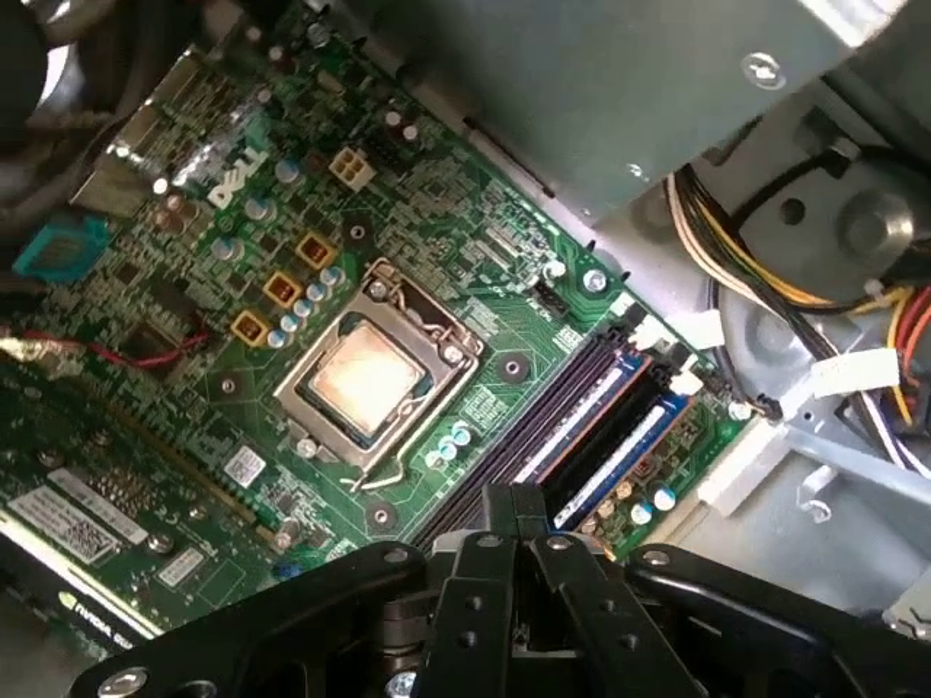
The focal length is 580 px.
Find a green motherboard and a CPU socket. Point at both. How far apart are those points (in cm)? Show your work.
Green motherboard: at (328, 301), depth ≈ 20.8 cm
CPU socket: at (396, 356), depth ≈ 20.7 cm
Difference in the image plane ≈ 3.2 cm
Depth difference = 20.8 − 20.7 = 0.1 cm
Total distance = √(difference in the image plane² + depth difference²) = √(3.2² + 0.1²) = 3.2 cm
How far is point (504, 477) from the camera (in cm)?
20.3
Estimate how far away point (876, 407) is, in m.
0.20
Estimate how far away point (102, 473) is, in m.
0.18
